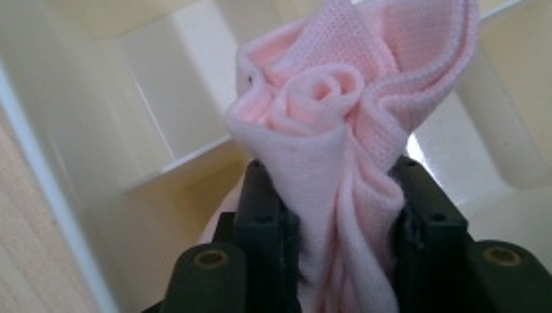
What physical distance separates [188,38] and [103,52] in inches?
1.16

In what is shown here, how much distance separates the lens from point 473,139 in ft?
0.51

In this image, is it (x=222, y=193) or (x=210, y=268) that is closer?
(x=210, y=268)

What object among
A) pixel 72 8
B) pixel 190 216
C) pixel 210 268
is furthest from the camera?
pixel 190 216

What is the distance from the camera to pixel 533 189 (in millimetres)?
150

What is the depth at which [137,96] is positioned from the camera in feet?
0.49

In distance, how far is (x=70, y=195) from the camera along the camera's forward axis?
74 millimetres

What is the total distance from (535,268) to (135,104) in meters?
0.13

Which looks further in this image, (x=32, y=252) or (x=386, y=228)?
(x=32, y=252)

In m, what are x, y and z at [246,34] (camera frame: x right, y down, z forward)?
(-0.010, -0.043, 0.154)

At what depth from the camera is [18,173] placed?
0.15 meters

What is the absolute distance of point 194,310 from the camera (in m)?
0.06

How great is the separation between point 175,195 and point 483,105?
116 mm

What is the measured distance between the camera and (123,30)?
15.1 cm

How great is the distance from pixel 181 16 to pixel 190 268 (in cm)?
11.2

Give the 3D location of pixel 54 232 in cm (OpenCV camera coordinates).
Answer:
(-7.4, 2.6, 14.7)

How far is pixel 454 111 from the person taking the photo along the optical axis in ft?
0.51

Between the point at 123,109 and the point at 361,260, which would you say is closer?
the point at 361,260

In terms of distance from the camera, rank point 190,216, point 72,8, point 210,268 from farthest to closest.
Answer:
1. point 190,216
2. point 72,8
3. point 210,268

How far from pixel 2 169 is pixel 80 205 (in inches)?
3.67

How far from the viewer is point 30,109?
7.4cm

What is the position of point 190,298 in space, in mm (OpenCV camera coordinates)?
(-11, 19, 59)

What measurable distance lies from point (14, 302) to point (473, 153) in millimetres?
166
